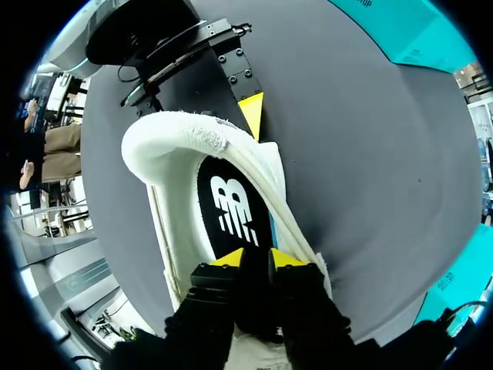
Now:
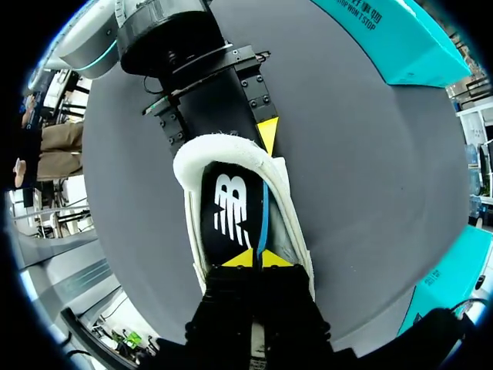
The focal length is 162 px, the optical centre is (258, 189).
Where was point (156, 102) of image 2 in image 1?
[132, 91]
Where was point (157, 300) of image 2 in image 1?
[154, 303]
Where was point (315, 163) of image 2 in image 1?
[316, 148]
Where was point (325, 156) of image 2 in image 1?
[328, 139]
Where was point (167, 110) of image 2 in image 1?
[143, 99]
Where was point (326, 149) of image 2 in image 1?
[328, 130]
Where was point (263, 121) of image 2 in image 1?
[244, 98]
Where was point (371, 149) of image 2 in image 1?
[381, 130]
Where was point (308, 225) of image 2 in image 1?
[311, 223]
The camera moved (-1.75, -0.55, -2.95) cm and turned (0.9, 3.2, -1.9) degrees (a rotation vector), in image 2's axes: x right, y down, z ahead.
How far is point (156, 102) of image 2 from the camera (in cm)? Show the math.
Match in image 1: (132, 91)
Lens distortion: too large to triangulate
Depth by eye ≈ 11.5 cm
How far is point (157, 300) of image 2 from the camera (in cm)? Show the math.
Match in image 1: (154, 303)
Lens distortion: too large to triangulate
Depth by eye ≈ 22.0 cm
